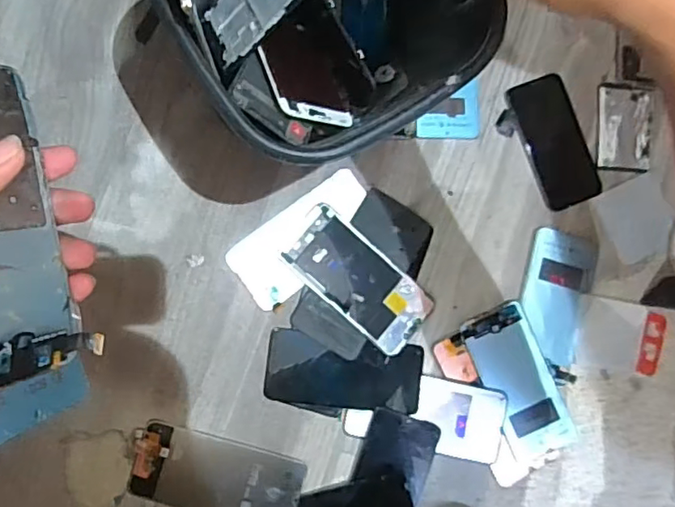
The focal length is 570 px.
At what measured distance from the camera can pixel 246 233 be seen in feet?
1.843

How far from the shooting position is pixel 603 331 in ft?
2.151

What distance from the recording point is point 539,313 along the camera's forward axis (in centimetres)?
63.4

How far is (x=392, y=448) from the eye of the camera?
579mm

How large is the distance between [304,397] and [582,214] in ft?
1.161

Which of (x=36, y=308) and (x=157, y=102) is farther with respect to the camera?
(x=157, y=102)

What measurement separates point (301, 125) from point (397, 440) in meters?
0.324

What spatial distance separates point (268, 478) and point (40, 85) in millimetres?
435

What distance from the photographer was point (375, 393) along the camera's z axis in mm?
580

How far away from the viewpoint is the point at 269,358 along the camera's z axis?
1.838 feet

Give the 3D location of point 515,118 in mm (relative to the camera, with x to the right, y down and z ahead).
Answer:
(184, -144, 641)

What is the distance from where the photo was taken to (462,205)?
2.050 ft

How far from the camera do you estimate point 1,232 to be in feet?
0.809

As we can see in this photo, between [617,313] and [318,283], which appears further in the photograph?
[617,313]

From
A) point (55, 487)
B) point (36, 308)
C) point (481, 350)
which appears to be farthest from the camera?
point (481, 350)

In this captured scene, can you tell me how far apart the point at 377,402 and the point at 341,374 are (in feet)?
0.146

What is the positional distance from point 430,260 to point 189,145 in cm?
27.2

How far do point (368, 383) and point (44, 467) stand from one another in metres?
0.313

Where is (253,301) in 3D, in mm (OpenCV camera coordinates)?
(-85, 47, 558)

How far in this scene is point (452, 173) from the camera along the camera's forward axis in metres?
0.624

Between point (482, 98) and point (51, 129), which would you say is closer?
point (51, 129)

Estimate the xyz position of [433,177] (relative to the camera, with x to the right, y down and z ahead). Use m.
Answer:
(0.096, -0.080, 0.620)

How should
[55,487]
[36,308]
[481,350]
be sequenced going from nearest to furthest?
[36,308], [55,487], [481,350]
